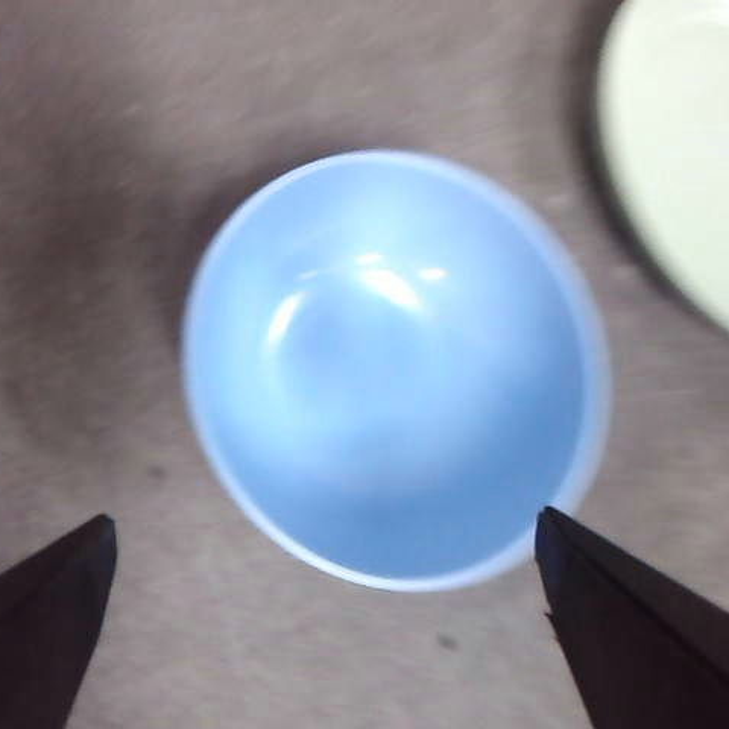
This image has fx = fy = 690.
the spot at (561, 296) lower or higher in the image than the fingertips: higher
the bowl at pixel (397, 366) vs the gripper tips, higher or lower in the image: higher
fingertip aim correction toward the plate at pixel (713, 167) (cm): right: 18 / up: 4
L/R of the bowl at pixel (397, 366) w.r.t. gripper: right
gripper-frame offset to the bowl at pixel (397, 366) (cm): right: 3 / down: 2 / forward: 14
